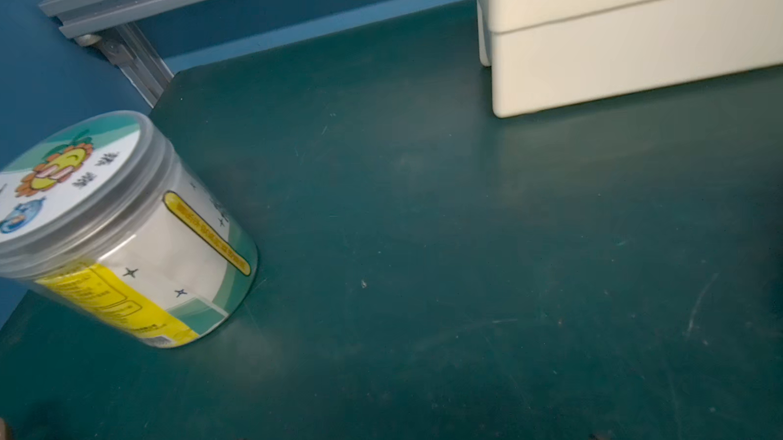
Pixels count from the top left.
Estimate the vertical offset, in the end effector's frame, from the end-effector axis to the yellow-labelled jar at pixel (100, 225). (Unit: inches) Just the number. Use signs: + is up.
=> 1.4
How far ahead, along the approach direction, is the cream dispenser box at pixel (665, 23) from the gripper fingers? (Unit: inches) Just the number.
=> 6.0
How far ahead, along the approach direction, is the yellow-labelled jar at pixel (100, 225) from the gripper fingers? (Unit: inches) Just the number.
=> 2.2
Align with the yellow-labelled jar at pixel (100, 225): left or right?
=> left
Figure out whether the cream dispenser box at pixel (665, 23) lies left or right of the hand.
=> right
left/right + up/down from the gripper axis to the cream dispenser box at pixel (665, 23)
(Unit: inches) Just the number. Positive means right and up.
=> [5.4, 4.2]
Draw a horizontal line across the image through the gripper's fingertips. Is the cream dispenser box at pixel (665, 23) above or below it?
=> above
